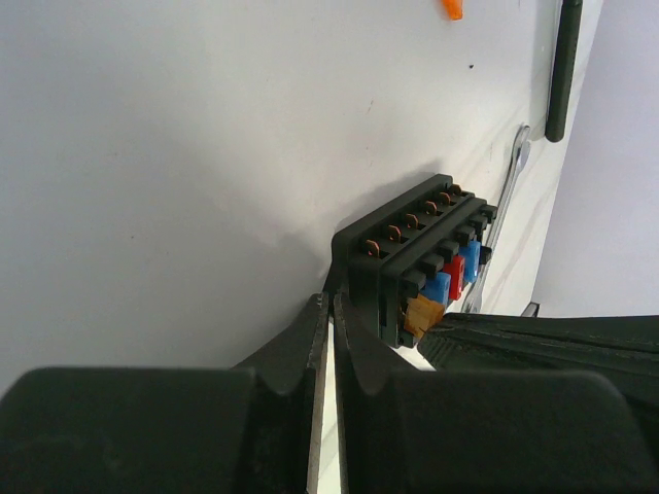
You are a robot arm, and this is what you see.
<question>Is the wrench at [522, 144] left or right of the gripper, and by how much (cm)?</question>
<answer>Just about 16.4 centimeters to the right.</answer>
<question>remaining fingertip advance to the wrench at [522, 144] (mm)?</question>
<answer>193 millimeters in the pointing direction.</answer>
